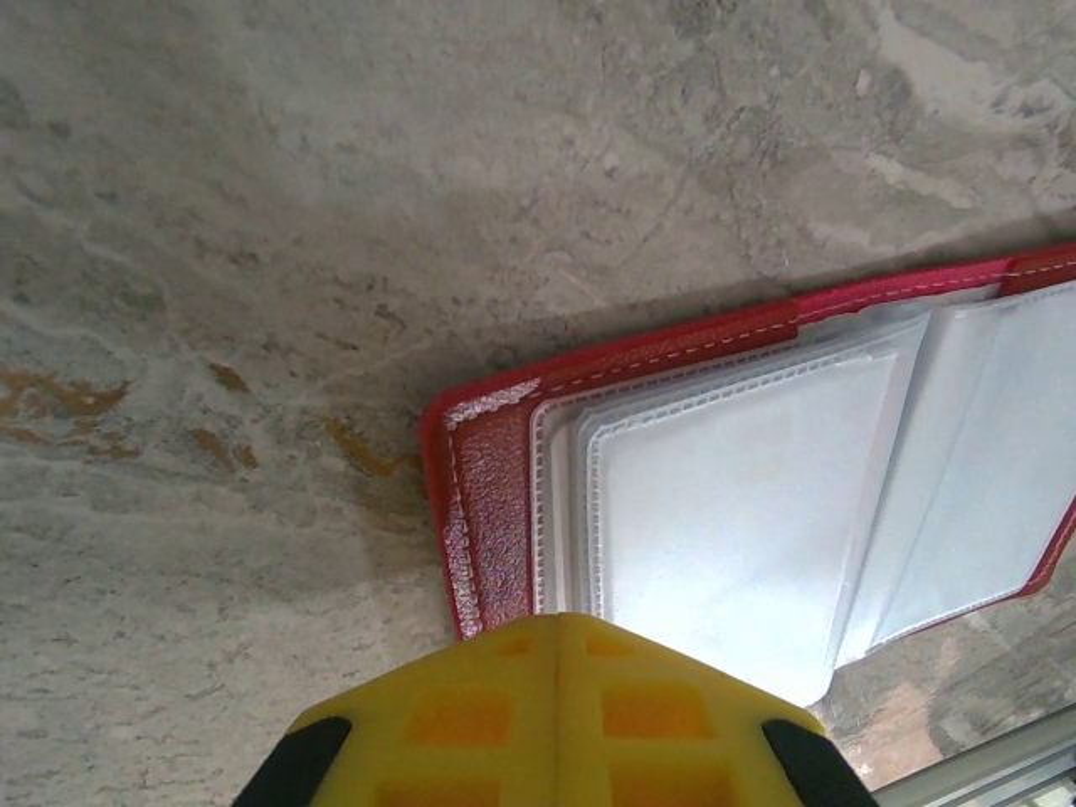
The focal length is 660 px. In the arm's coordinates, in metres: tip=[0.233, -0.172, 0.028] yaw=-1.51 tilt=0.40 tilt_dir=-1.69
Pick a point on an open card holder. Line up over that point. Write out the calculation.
Open card holder: pixel (491, 505)
Where the gripper would land: (519, 582)
Error right in the picture ≈ -0.004 m
Error up in the picture ≈ 0.016 m
Picture right, in the arm's axes = (cos(yaw), sin(yaw)) = (cos(-1.51), sin(-1.51)) = (0.061, -0.998)
Picture up, in the arm's axes = (-sin(yaw), cos(yaw)) = (0.998, 0.061)
Move = error right × picture right + error up × picture up = -0.004 × (0.061, -0.998) + 0.016 × (0.998, 0.061) = (0.016, 0.005) m
Target = tip + move = (0.233, -0.172) + (0.016, 0.005) = (0.249, -0.167) m
Length of the move = √(0.016² + 0.005²) = 0.017 m
Lined up already (within 0.02 m)? 0.017 < 0.02, so yes
